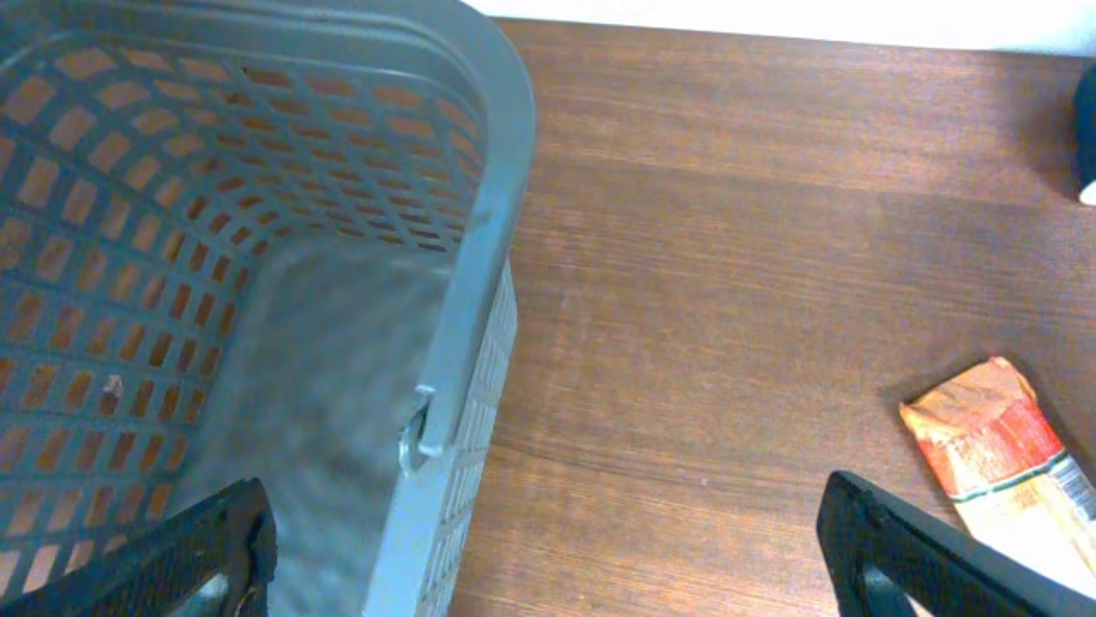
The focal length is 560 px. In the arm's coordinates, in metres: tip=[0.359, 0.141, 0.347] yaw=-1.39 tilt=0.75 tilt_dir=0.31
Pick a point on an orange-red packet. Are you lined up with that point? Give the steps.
Orange-red packet: pixel (1011, 477)
Spot straight below the gripper: (599, 479)
Offset right in the image ≈ 0.288 m
Offset up in the image ≈ 0.003 m
Image right, in the arm's axes = (cos(yaw), sin(yaw)) = (cos(-1.39), sin(-1.39)) = (0.180, -0.984)
Image up, in the arm's axes = (-sin(yaw), cos(yaw)) = (0.984, 0.180)
Move = offset right × image right + offset up × image up = 0.288 × (0.180, -0.984) + 0.003 × (0.984, 0.180) = (0.055, -0.283) m
Goal = tip + move = (0.359, 0.141) + (0.055, -0.283) = (0.414, -0.142) m
Length of the move = √(0.055² + (-0.283)²) = 0.288 m
Lined up (within 0.02 m)? 0.288 ≥ 0.02, so no
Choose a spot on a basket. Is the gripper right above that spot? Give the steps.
Basket: pixel (268, 151)
Spot straight below the gripper: (599, 479)
Offset right in the image ≈ -0.204 m
Offset up in the image ≈ 0.200 m
Image right, in the arm's axes = (cos(yaw), sin(yaw)) = (cos(-1.39), sin(-1.39)) = (0.180, -0.984)
Image up, in the arm's axes = (-sin(yaw), cos(yaw)) = (0.984, 0.180)
Move = offset right × image right + offset up × image up = -0.204 × (0.180, -0.984) + 0.200 × (0.984, 0.180) = (0.160, 0.237) m
Goal = tip + move = (0.359, 0.141) + (0.160, 0.237) = (0.519, 0.378) m
Length of the move = √(0.160² + 0.237²) = 0.286 m
Lined up (within 0.02 m)? 0.286 ≥ 0.02, so no
